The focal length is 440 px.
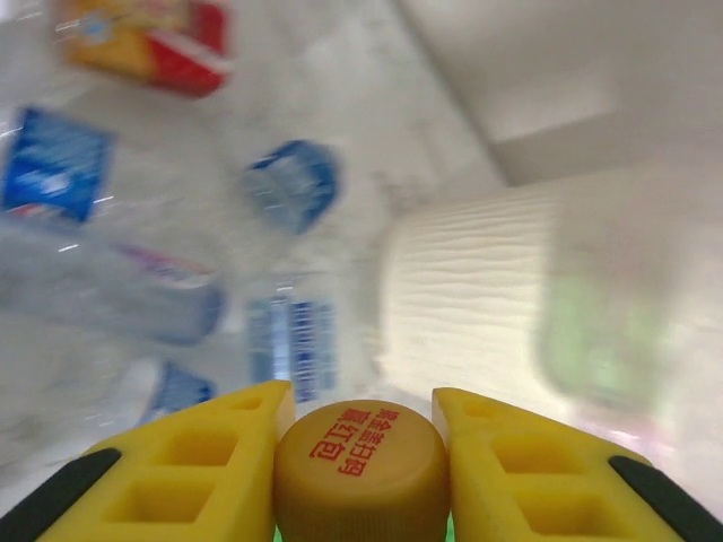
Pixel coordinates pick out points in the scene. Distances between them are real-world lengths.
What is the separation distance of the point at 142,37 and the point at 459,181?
0.404 metres

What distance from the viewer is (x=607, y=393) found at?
0.865ft

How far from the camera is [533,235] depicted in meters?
0.323

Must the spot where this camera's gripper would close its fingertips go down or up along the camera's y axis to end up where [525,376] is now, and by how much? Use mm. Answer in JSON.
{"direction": "down", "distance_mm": 47}

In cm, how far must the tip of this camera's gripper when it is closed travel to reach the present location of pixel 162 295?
20.9

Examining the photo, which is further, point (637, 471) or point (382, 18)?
point (382, 18)

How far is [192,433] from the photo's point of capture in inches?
2.79

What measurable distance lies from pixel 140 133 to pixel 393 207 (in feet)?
0.856

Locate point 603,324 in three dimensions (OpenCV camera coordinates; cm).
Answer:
(14.6, 3.3, 26.4)

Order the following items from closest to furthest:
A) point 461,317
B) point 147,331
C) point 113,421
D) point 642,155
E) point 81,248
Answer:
point 81,248, point 147,331, point 113,421, point 461,317, point 642,155

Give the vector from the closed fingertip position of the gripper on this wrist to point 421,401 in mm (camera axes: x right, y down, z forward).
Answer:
(72, 126, 426)

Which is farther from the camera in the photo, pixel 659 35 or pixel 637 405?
pixel 659 35

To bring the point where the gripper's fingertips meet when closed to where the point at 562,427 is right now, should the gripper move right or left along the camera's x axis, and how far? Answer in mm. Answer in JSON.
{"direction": "right", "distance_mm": 33}

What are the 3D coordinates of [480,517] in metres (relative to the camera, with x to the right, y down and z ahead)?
(0.017, 0.036, 0.063)

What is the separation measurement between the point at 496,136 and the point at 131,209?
0.524 m

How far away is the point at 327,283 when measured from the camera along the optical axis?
0.418m

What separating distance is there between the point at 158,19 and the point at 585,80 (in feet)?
1.478

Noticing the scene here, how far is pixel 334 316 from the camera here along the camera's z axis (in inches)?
16.75

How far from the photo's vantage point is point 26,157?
21.3 cm

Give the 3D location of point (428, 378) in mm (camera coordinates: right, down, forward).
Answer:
(63, 101, 405)

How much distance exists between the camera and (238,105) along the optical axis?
0.353 m

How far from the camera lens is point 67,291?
240 mm

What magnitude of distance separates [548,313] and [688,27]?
33.4 cm

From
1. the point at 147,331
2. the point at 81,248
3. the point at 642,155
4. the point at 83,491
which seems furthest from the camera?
the point at 642,155

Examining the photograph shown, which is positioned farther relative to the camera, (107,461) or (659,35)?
(659,35)

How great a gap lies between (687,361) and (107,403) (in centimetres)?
34.4

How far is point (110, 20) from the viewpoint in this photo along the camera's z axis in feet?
0.784
